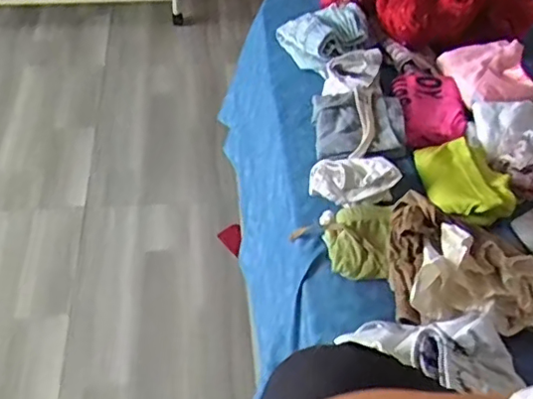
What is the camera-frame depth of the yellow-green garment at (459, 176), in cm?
86.6
